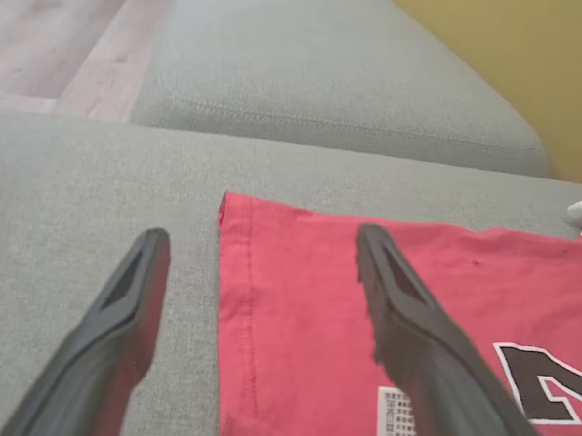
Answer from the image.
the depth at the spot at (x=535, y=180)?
468 mm
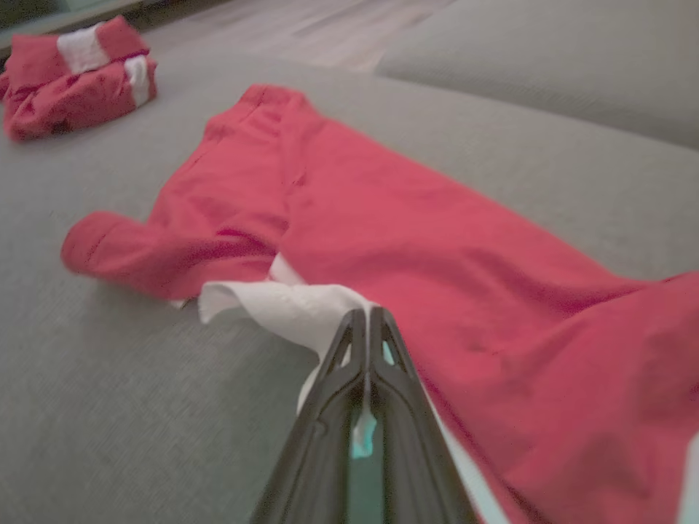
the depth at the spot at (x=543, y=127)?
302 mm
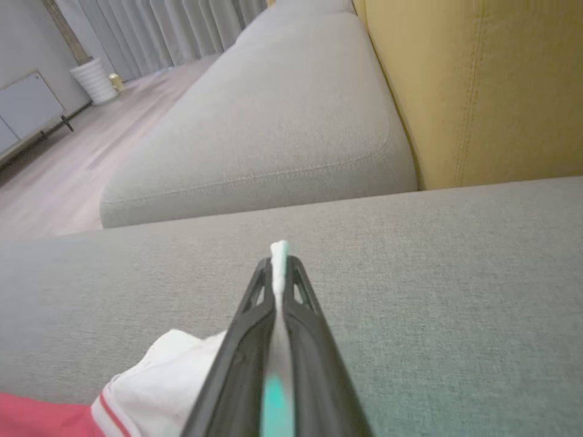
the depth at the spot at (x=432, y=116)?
397 mm
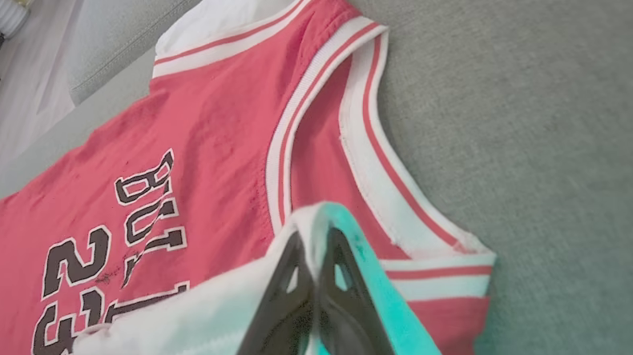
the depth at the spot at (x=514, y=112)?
167 mm
